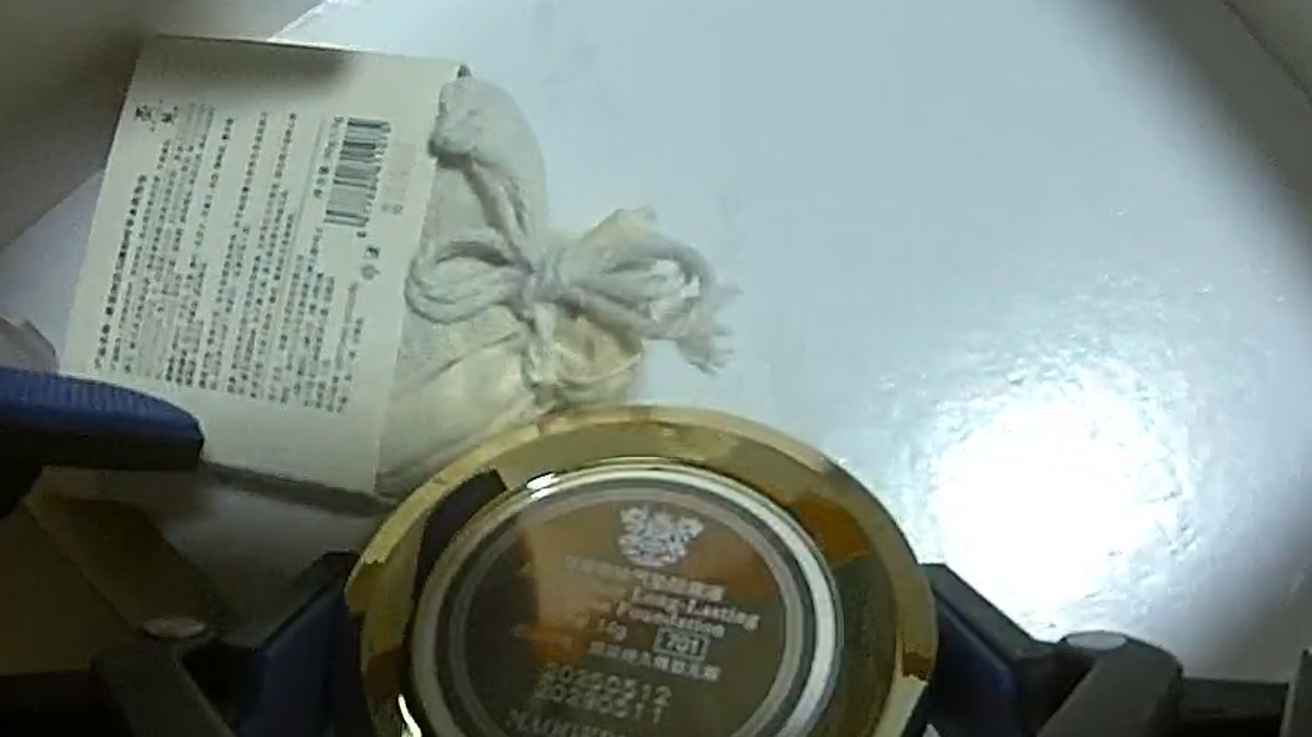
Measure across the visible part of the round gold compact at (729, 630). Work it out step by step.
True size ≈ 6.2 cm
Opposite edges: (352, 620), (935, 636)
Apparent size = sqrt((935 - 352)^2 + (636 - 620)^2) = 583 px
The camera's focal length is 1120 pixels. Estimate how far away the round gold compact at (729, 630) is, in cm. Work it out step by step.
Depth = focal length * true size / apparent size = 1120 * 6.2 / 583 = 11.9 cm
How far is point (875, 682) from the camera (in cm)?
10.9
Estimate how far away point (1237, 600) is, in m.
0.171
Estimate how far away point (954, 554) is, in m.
0.173
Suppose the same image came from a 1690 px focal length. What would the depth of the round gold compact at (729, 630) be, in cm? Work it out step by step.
Depth = focal length * true size / apparent size = 1690 * 6.2 / 583 = 18.0 cm
